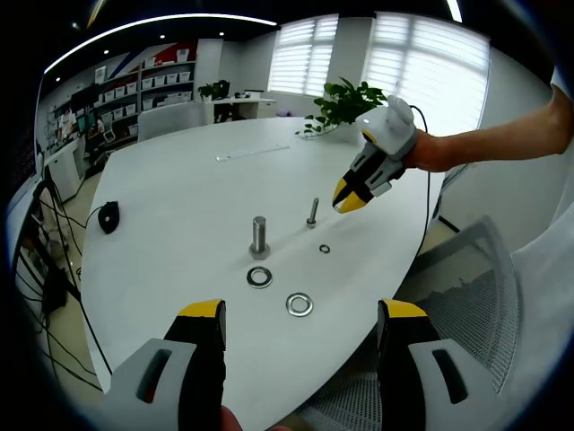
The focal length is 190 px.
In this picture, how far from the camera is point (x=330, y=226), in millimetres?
About 374 millimetres
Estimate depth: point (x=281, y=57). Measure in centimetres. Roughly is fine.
About 281 centimetres
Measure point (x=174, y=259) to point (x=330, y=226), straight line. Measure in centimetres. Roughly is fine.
About 29 centimetres
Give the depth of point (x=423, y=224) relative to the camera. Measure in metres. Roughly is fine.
About 0.44 metres
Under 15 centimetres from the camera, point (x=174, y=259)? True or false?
False
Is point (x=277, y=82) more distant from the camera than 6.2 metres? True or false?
False
